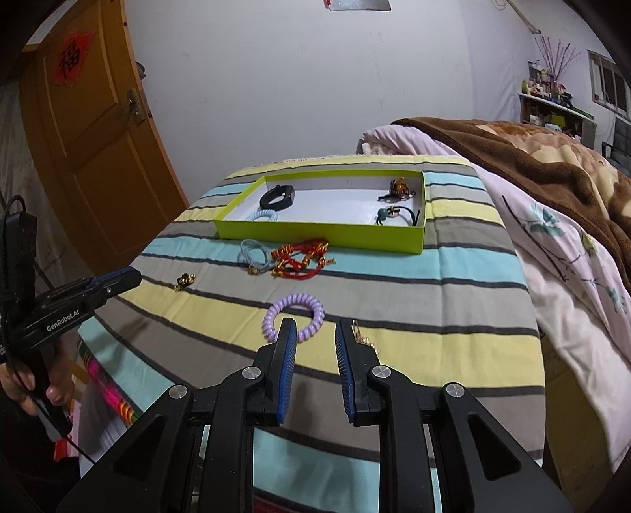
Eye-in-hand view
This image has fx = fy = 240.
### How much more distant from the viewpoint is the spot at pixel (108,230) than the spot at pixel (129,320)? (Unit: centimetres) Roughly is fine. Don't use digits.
eighty-one centimetres

